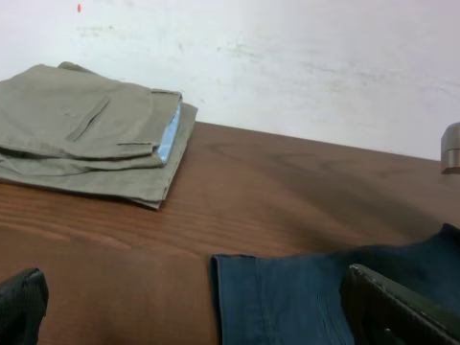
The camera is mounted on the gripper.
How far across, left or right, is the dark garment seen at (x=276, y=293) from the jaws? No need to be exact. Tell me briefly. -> Roughly 8cm right for the dark garment seen at (x=276, y=293).
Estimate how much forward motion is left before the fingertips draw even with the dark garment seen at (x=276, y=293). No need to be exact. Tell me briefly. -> Still 14cm.
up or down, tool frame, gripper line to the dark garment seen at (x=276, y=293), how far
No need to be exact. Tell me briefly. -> That's 16cm down, gripper frame.
